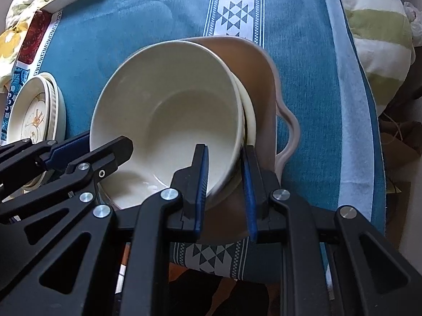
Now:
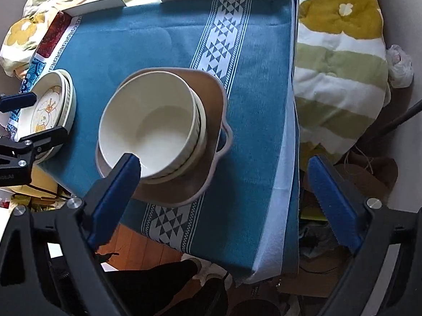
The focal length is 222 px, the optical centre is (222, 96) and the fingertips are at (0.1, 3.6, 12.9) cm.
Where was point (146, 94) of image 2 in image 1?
[152, 79]
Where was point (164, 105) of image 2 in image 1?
[180, 91]
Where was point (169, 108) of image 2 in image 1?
[188, 94]
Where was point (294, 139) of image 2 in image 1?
[368, 114]
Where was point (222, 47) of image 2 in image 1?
[240, 10]
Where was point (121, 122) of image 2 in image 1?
[121, 125]
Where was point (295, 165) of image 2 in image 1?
[375, 148]
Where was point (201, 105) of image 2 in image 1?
[239, 82]
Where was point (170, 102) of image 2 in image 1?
[188, 84]
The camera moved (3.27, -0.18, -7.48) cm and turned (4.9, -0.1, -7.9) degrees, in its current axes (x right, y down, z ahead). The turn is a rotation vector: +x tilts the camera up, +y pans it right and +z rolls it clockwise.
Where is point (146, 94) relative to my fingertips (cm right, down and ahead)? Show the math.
Match in image 1: (152, 79)
Lens distortion: small
With the camera's turn undone = (152, 79) rotated by (-4.9, 0.1, 7.9) degrees = (154, 89)
Parallax in x = 154 - 146 = 8 px, too small to triangulate
Depth ≈ 23.7 cm
Right of the camera ≈ -8.4 cm
Down from the camera ≈ -0.1 cm
Offset = (right, down, depth) - fingertips = (-8.4, -0.1, 23.7) - (0.1, 3.6, 12.9) = (-8.5, -3.7, 10.8) cm
If I closed now, would that point be between the fingertips? no
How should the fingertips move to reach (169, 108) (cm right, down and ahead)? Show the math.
Match in image 1: (188, 94)
Lens distortion: small
With the camera's turn undone = (188, 94) rotated by (-4.9, 0.1, 7.9) degrees = (188, 108)
Parallax in x = 188 - 169 = 19 px
Pixels from centre = 188 - 222 = -34 px
Depth = (focal length × move right - pixels from centre × move ahead) / parallax = (222 × 3.27 - (-34) × (-7.48)) / 19 = (725.94 - 254.32) / 19 = 471.62 / 19 = 24.8 cm
Right of the camera = (x - centre x) × depth / focal length = (169 - 222) × 24.8 / 222 = -5.9 cm
Down from the camera = (y - centre y) × depth / focal length = (108 - 96) × 24.8 / 222 = 1.3 cm
Offset = (right, down, depth) - fingertips = (-5.9, 1.3, 24.8) - (0.1, 3.6, 12.9) = (-6.0, -2.3, 11.9) cm
If I closed now, would that point be between the fingertips? no
